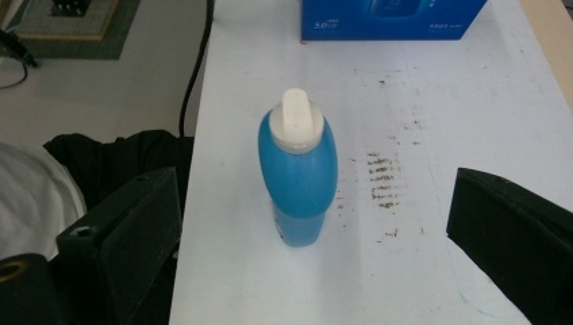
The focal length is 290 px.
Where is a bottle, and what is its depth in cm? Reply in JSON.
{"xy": [297, 148], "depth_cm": 17.4}
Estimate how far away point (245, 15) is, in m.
0.479
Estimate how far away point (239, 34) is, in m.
0.463
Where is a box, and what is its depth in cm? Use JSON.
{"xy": [337, 19], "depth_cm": 41.7}
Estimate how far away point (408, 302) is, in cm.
30.2
